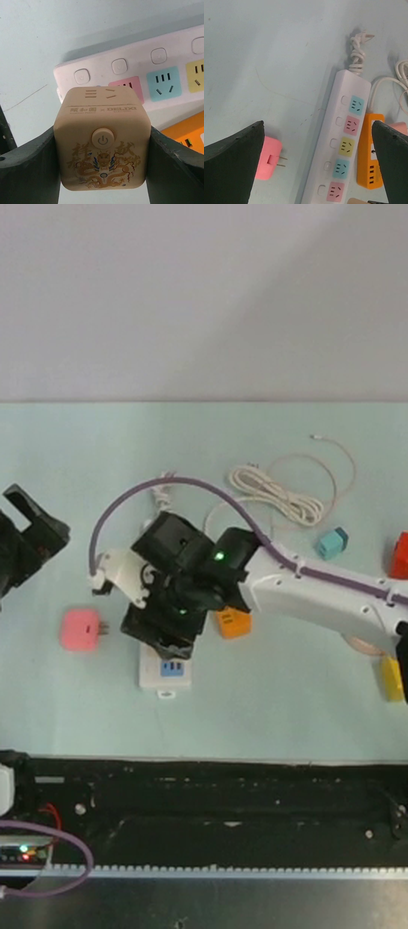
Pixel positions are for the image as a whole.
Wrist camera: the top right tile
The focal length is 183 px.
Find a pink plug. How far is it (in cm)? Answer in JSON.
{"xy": [267, 158], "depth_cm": 28.9}
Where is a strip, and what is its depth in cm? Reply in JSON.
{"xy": [344, 140], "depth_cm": 34.8}
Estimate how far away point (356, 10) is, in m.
0.420
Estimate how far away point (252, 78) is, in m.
0.297
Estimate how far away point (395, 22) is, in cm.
49.2
